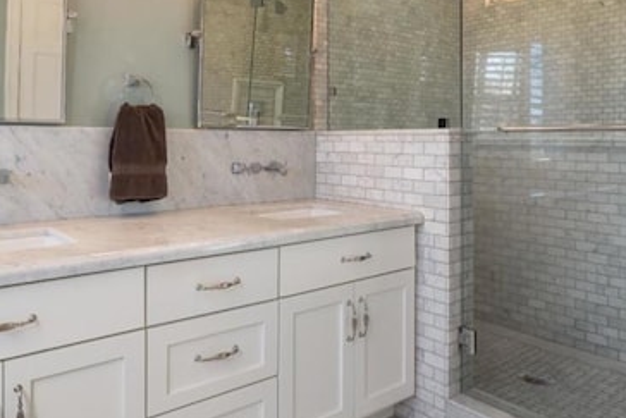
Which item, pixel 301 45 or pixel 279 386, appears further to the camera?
pixel 301 45

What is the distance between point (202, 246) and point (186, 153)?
0.82m

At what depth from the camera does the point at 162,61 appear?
2174 millimetres

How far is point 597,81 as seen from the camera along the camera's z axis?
99.4 inches

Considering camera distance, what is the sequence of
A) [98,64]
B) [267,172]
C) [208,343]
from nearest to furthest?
[208,343] < [98,64] < [267,172]

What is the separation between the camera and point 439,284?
2.23 metres

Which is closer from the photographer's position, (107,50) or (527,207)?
(107,50)

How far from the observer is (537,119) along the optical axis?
2.49 meters

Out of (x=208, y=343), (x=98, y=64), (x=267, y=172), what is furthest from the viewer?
(x=267, y=172)

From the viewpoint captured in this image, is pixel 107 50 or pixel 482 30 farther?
pixel 482 30

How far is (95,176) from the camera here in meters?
1.98

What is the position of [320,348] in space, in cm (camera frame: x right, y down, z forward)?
(2, 48, 191)

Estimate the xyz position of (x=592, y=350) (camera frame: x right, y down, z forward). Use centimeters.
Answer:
(128, 65, 263)

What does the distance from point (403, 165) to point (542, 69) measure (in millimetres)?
879

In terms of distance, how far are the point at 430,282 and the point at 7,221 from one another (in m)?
1.61

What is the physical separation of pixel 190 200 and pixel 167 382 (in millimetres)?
937

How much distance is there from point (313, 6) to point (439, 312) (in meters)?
1.59

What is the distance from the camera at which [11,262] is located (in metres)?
1.24

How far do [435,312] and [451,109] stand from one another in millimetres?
940

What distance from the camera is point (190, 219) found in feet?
6.54

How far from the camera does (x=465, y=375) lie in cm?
229

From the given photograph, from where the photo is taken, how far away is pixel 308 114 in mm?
2724

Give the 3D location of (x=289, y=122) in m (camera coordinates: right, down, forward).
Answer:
(-0.12, -0.43, 2.65)
